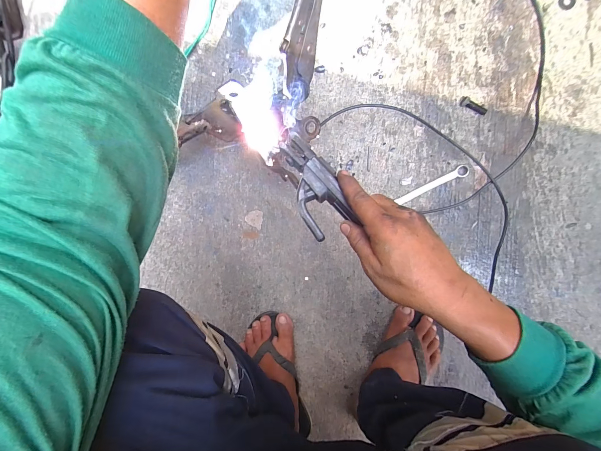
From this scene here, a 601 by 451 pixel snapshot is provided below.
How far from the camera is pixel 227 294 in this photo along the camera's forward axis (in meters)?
0.543

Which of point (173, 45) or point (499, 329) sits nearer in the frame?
point (173, 45)

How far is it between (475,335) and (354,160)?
1.174 feet

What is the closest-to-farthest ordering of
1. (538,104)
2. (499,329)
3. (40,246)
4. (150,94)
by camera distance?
(40,246), (150,94), (499,329), (538,104)

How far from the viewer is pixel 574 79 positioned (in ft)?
1.682

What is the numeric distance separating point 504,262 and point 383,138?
0.319 meters

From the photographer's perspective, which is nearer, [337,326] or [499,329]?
[499,329]

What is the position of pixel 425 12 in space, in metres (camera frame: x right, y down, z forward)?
(0.228, -0.389, 0.513)

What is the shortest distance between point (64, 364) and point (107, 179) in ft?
0.337

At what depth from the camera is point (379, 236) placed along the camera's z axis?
0.255m

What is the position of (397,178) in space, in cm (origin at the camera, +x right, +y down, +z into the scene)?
(17.9, -8.6, 51.9)

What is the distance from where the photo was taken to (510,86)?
51.5 cm

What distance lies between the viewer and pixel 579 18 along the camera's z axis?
0.510 metres

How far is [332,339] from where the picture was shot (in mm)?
538

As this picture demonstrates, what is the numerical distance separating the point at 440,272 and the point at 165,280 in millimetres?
495

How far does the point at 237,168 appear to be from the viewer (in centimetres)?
53.2

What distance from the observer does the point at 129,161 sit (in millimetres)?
187

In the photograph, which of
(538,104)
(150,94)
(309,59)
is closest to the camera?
(150,94)

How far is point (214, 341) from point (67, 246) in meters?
0.175

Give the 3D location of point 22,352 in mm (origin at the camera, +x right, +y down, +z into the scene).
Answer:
(-126, 58, 128)

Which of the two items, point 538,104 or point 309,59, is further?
point 538,104

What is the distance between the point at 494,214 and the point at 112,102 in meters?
0.586

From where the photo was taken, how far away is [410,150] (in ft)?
1.701
